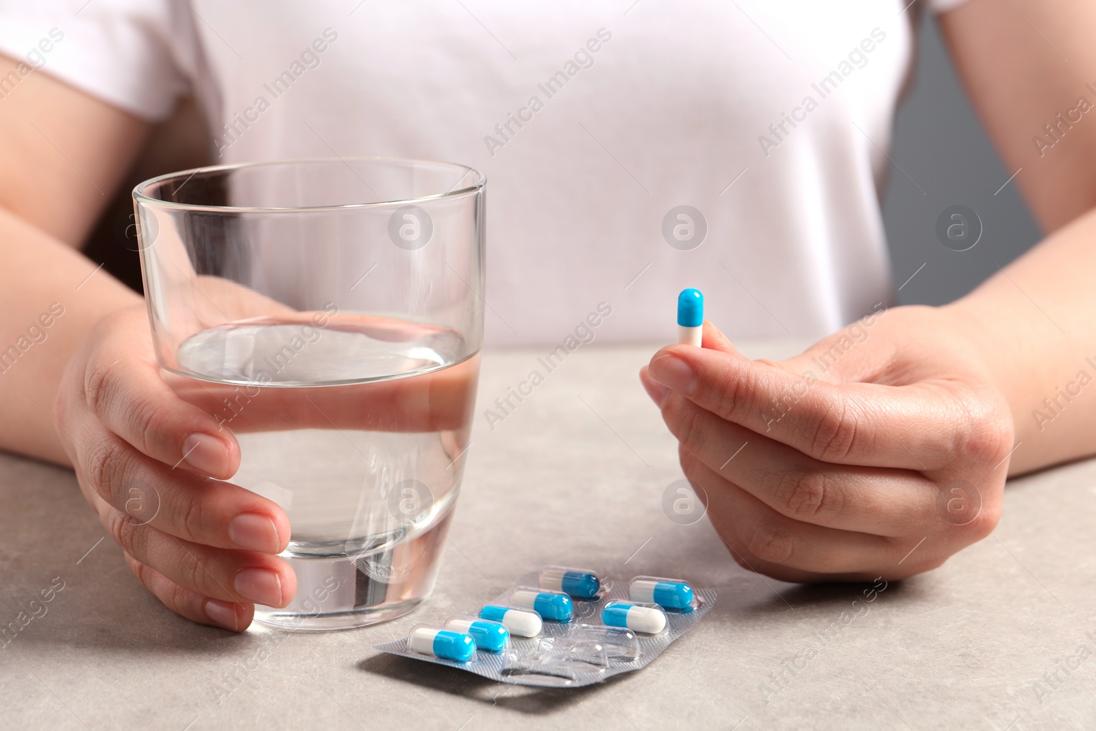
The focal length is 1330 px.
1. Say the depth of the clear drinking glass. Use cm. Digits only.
32
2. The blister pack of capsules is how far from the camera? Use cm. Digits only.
33
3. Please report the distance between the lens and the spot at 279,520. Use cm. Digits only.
32
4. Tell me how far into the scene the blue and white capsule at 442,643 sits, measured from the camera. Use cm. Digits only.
31
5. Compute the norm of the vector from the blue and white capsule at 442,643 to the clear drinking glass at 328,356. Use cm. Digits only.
7
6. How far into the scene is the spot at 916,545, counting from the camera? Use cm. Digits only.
35
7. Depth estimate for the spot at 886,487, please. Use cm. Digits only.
34
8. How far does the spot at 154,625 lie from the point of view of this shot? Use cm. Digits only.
34
